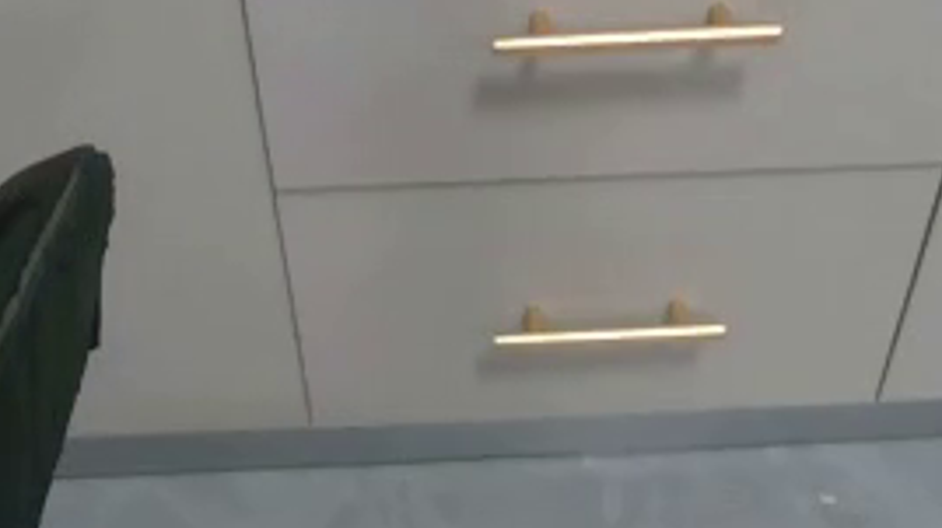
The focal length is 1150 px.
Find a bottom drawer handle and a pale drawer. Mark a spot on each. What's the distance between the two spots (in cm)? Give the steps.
Bottom drawer handle: pixel (688, 326), depth ≈ 80.2 cm
Pale drawer: pixel (779, 250), depth ≈ 75.8 cm
Offset in the image plane ≈ 7.6 cm
Depth offset = 80.2 - 75.8 = 4.4 cm
Total distance = √(offset in the image plane² + depth offset²) = √(7.6² + 4.4²) = 8.8 cm
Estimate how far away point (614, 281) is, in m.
0.769
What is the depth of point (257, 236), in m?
0.733
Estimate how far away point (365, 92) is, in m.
0.660
